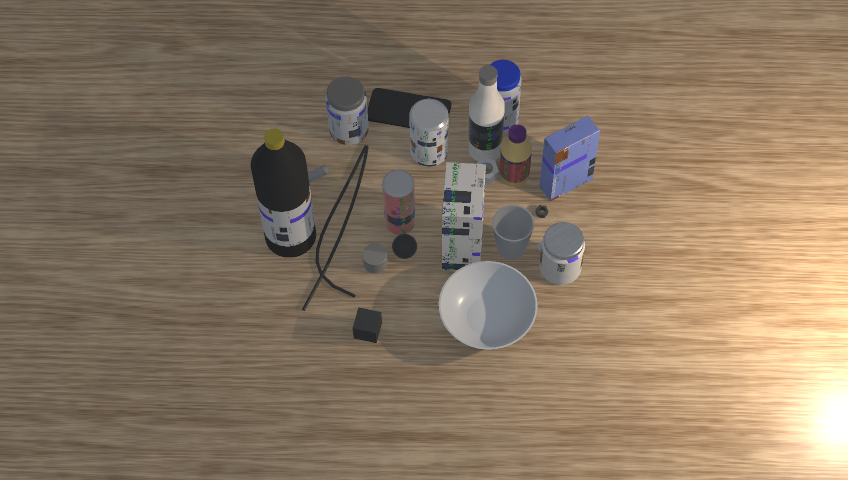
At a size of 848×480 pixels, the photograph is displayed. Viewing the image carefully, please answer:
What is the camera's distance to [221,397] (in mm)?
2608

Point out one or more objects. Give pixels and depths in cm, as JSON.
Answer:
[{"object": "box", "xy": [462, 214], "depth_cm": 255.7}, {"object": "cube", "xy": [367, 325], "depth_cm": 262.4}]

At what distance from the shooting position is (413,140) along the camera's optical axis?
2763mm

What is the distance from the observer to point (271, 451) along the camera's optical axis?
8.403 ft

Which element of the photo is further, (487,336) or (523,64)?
(523,64)

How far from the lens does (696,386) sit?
102.67 inches

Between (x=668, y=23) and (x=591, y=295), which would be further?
(x=668, y=23)

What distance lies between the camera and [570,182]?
2.76m

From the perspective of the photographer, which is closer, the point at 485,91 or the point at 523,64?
the point at 485,91

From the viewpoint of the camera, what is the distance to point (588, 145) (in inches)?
105.67

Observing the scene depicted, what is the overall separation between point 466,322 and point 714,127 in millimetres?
586

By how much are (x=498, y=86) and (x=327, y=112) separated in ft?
0.99

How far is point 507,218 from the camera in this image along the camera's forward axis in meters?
2.71

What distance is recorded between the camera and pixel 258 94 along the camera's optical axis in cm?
289.4

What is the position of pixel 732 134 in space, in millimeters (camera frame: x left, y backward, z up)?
(-544, -2842, 186)

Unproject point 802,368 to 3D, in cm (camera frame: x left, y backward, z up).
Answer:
(-61.6, -262.1, -20.9)

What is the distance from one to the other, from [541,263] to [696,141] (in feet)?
1.27

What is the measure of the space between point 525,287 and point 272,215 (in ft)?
1.42
